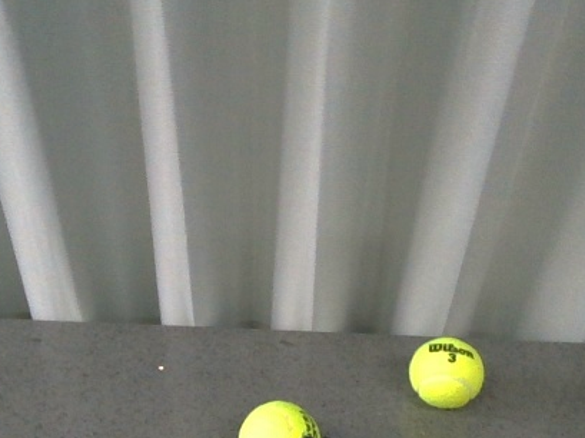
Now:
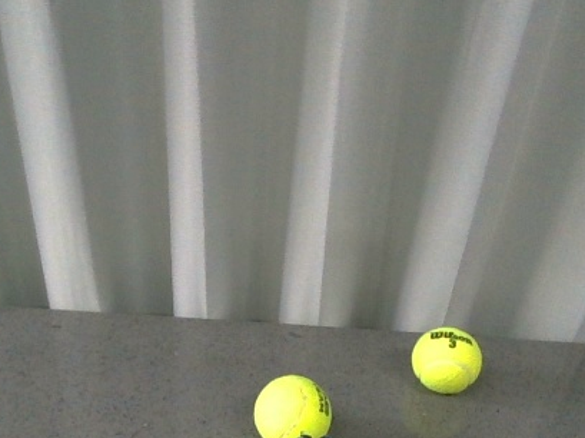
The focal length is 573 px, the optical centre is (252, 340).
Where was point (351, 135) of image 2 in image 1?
[341, 132]
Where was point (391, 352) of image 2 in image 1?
[388, 361]
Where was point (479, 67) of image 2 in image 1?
[481, 55]
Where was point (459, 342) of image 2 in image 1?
[459, 356]
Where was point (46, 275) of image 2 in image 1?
[25, 284]
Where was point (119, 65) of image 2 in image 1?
[86, 62]
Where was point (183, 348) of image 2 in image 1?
[169, 361]
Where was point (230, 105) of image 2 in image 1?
[209, 103]
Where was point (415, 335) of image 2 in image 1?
[415, 341]
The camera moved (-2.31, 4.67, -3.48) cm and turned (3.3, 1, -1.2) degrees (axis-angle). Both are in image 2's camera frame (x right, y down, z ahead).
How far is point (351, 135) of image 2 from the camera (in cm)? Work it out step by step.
Same point in image 1: (341, 132)
Lens distortion: small
Without the rotation = (341, 132) rotated by (-3.3, -1, 1.2) degrees = (333, 171)
Shift in y = 171 - 135 = 36 px
Pixels from centre = 171 - 340 = -169 px
Depth = (focal length · move down - pixels from centre · move ahead) / shift = (573 · 4.67 - (-169) · (-3.48)) / 36 = (2675.91 - 588.12) / 36 = 2087.79 / 36 = 58.0 cm
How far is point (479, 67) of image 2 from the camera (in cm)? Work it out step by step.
Same point in image 1: (481, 55)
Lens distortion: small
Without the rotation = (481, 55) rotated by (-3.3, -1, 1.2) degrees = (469, 101)
Shift in y = 101 - 67 = 34 px
Pixels from centre = 101 - 340 = -239 px
Depth = (focal length · move down - pixels from centre · move ahead) / shift = (573 · 4.67 - (-239) · (-3.48)) / 34 = (2675.91 - 831.72) / 34 = 1844.19 / 34 = 54.2 cm
